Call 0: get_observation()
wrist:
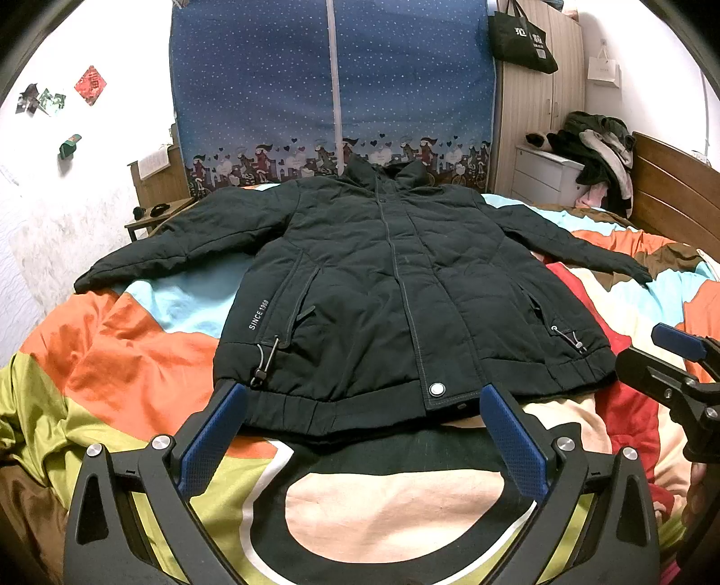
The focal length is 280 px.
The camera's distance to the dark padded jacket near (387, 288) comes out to 37.2 centimeters.
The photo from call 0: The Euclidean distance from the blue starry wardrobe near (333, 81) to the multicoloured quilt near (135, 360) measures 118.5 centimeters.
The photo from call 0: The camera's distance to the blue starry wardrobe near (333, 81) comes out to 87.2 centimeters.
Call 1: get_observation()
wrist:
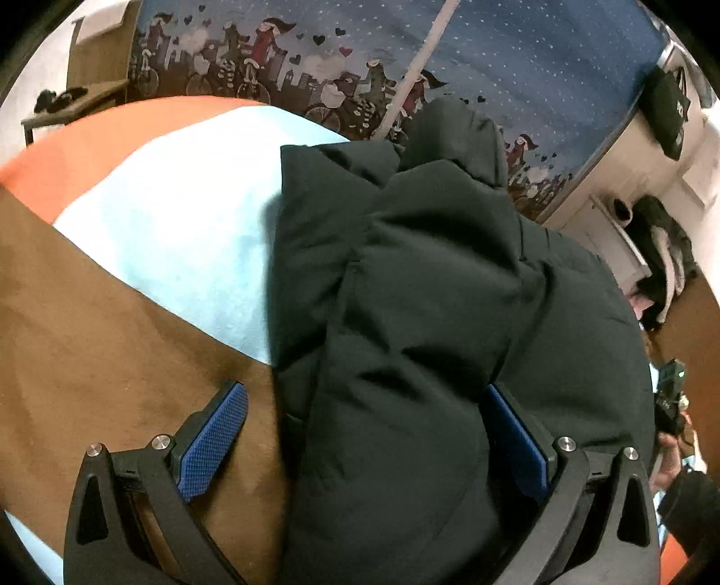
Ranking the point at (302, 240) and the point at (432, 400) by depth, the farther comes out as the point at (302, 240).
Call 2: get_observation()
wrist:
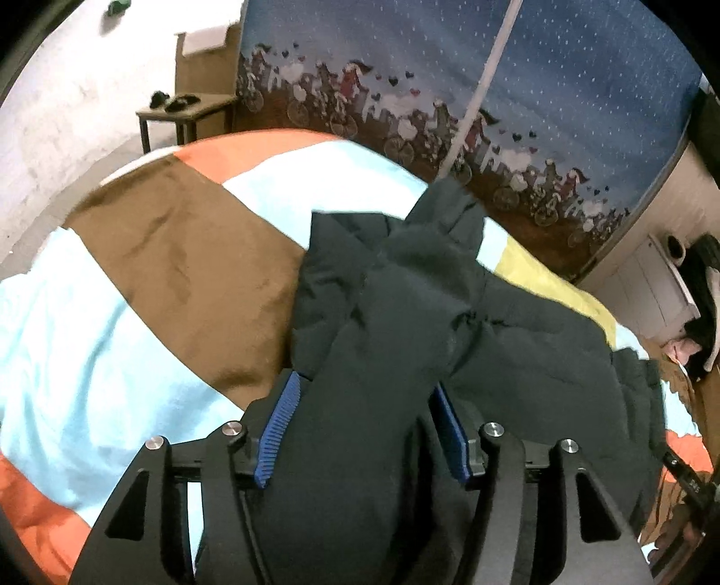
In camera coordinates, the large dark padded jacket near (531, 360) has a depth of 16.8 centimeters.
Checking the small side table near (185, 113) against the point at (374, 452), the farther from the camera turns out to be the small side table near (185, 113).
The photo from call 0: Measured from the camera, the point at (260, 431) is 21.7 centimeters away.
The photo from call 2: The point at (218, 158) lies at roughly 25.2 centimeters from the camera.
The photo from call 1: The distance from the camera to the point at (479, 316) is 8.8 centimeters.
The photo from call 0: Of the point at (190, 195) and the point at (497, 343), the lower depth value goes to the point at (497, 343).
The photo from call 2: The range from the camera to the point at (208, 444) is 6.4 centimeters.
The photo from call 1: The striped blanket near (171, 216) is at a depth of 9.2 centimeters.
